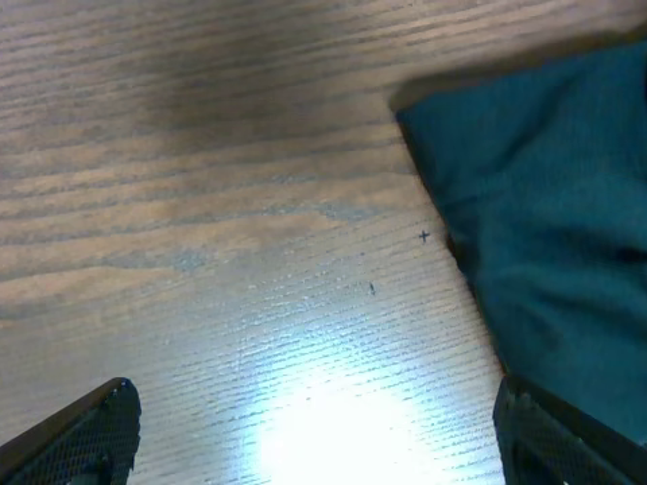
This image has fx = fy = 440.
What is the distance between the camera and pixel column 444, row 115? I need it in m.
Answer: 0.222 meters.
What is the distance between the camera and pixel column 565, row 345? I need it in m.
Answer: 0.226 meters.
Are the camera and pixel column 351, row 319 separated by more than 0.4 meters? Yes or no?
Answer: No.
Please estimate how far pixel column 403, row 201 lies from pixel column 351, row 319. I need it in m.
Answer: 0.067 meters.
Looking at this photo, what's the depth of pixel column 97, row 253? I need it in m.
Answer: 0.211 meters.
